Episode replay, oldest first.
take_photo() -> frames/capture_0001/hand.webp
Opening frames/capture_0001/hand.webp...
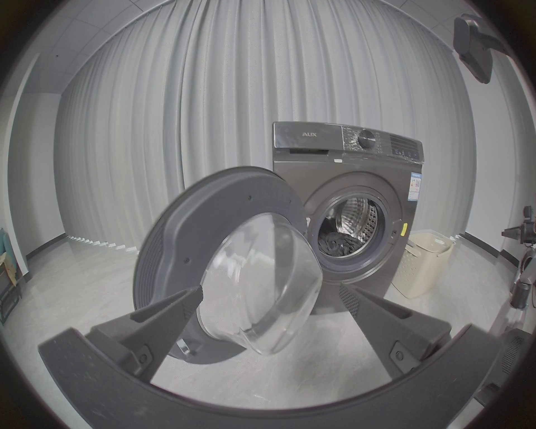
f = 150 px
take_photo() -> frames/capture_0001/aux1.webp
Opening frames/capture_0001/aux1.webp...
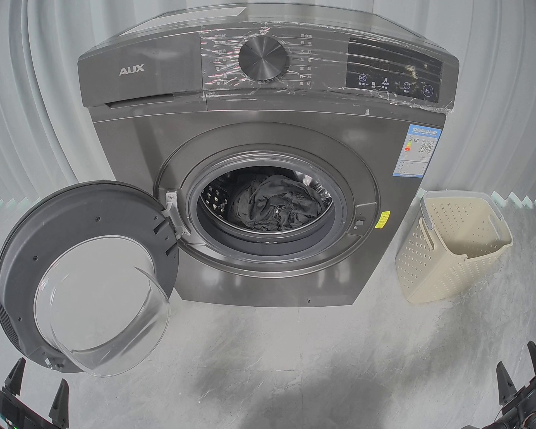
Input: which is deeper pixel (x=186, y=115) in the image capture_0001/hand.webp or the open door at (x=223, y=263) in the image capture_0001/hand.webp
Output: pixel (x=186, y=115) in the image capture_0001/hand.webp
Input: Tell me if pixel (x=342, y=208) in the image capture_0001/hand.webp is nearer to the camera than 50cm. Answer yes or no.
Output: No
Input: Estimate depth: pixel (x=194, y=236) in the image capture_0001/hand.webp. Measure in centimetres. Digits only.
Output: 16.4
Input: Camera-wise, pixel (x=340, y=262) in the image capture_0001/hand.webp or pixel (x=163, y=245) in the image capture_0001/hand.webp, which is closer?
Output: pixel (x=163, y=245) in the image capture_0001/hand.webp
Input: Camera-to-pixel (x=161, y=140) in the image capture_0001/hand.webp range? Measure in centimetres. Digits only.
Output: 83.6
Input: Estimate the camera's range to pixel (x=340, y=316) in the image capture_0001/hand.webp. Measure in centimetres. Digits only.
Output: 59.8
